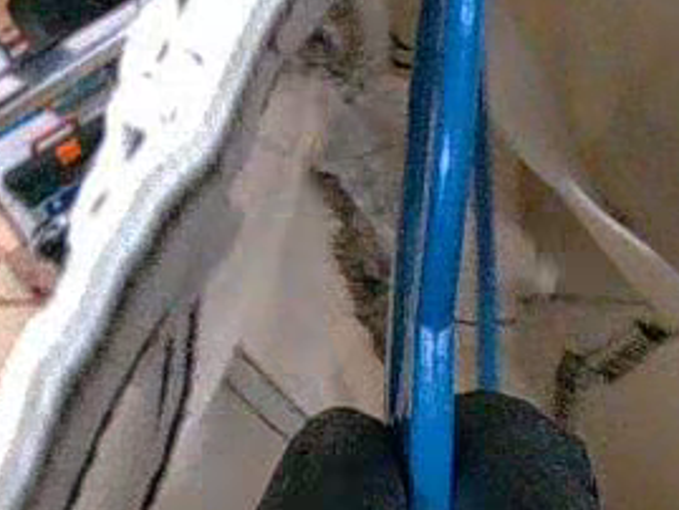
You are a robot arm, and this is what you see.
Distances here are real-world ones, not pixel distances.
I'd like to know the distance between point (230, 92) and point (463, 51).
2.0cm
Distance of point (230, 92) from the lens?
8.1cm
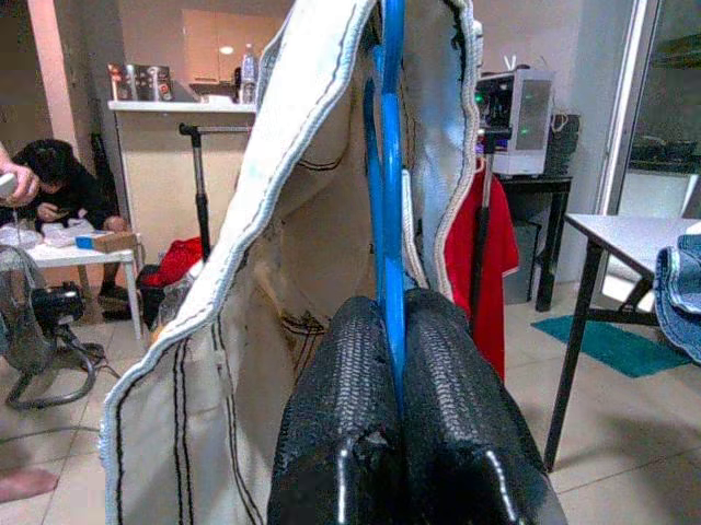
I'd like to know the distance between point (428, 146) and point (420, 139).
0.3cm
Distance of point (468, 166) from the lens?
12.2cm
